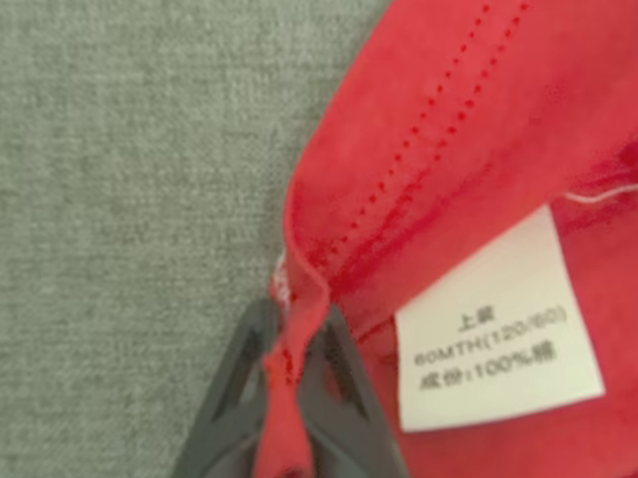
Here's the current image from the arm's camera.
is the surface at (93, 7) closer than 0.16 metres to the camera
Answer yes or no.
Yes.
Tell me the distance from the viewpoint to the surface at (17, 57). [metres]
0.093 metres.
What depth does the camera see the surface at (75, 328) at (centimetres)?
9.3 centimetres.
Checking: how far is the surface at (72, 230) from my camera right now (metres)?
0.093 metres.
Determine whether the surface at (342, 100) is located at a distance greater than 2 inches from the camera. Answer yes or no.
Yes.
